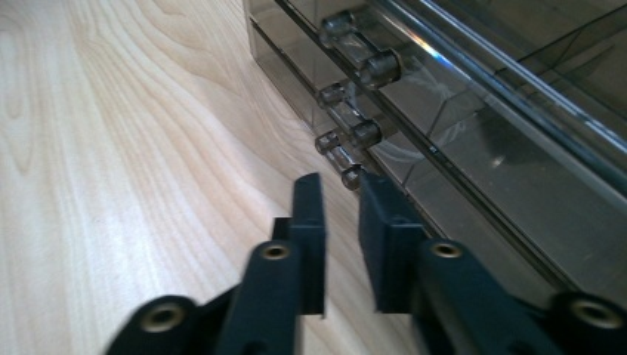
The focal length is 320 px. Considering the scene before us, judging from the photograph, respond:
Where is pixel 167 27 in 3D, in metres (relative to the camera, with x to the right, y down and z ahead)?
(-0.116, -0.120, 0.256)

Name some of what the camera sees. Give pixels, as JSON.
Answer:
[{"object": "lowest clear drawer handle", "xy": [340, 159]}]

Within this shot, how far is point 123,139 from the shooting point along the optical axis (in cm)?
19.8

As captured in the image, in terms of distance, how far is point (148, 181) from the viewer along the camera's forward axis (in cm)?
18.3

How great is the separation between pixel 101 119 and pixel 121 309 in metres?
0.125

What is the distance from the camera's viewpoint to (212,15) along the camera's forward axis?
26.3 centimetres

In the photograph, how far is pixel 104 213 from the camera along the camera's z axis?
0.568 ft

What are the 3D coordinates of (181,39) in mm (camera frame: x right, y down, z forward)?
(-102, -107, 248)

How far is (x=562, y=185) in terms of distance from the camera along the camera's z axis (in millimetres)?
77

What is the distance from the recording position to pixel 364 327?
146 mm

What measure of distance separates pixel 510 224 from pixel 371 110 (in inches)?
2.51

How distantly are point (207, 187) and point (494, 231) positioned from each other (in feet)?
0.475

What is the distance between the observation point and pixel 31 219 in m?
0.171

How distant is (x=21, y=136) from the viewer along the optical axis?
0.200m

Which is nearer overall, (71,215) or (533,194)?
(533,194)

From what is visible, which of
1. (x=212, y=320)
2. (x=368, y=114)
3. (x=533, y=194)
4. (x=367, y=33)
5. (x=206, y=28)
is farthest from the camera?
(x=206, y=28)

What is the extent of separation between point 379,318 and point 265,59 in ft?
0.556

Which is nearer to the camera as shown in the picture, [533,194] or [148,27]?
[533,194]
